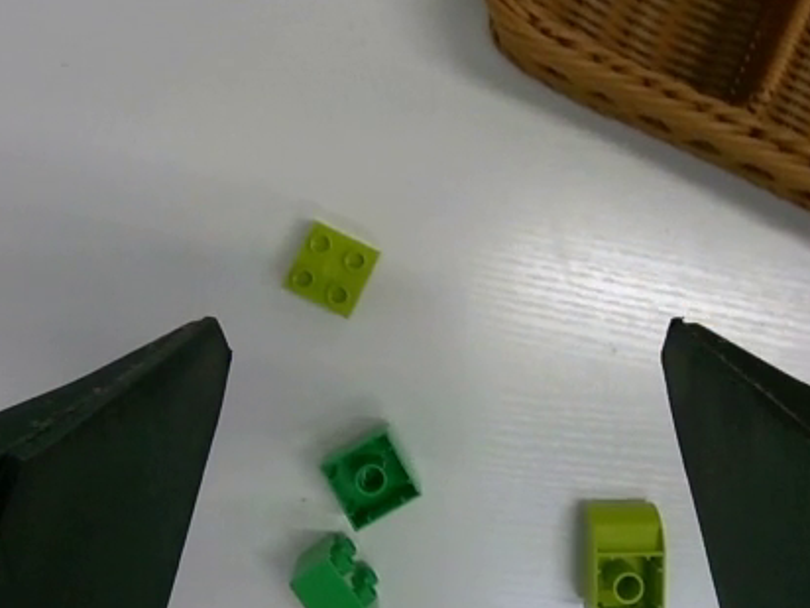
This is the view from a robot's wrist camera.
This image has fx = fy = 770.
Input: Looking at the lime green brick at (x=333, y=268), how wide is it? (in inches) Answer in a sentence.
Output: From the image, the width of the lime green brick at (x=333, y=268) is estimated at 1.2 inches.
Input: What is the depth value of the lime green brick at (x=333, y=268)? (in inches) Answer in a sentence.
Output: Judging by eye, the lime green brick at (x=333, y=268) is 12.8 inches from the camera.
